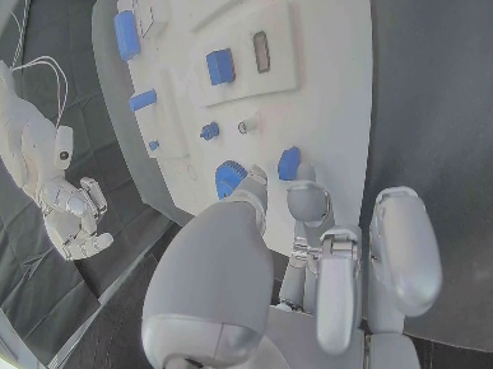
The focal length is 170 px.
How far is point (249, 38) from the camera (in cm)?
10.8
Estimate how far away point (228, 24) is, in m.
0.113
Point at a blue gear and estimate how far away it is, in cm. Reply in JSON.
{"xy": [231, 173], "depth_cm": 19.0}
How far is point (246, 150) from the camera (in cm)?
17.8
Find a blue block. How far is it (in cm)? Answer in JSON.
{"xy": [219, 62], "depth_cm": 11.5}
